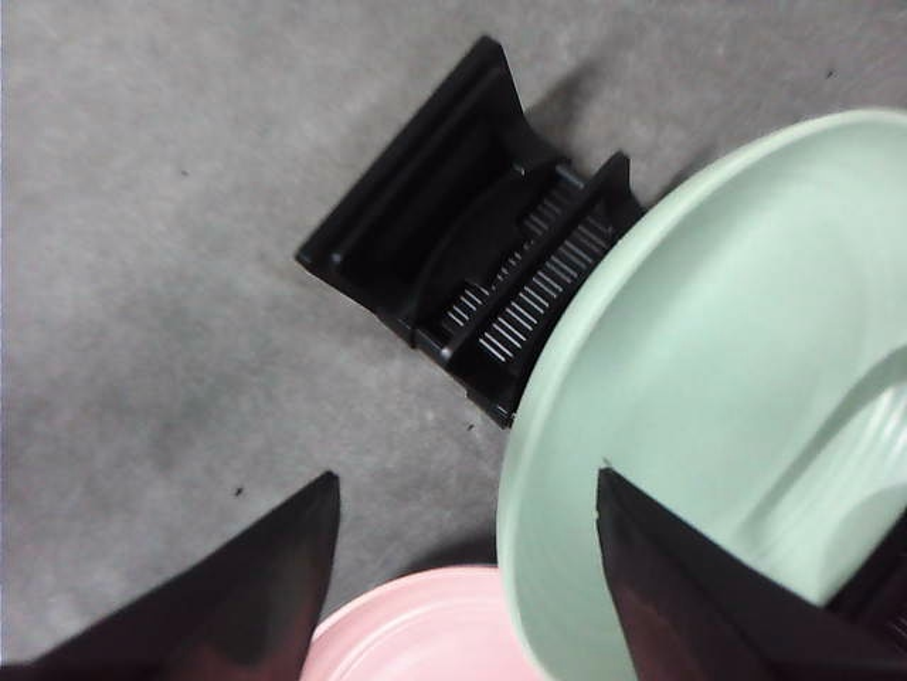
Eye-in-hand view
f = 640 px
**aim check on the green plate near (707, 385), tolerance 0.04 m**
No

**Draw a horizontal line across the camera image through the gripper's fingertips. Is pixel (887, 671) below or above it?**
Below

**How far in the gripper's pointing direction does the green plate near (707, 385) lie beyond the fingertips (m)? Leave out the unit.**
0.084

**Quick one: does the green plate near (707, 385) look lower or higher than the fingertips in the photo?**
Higher

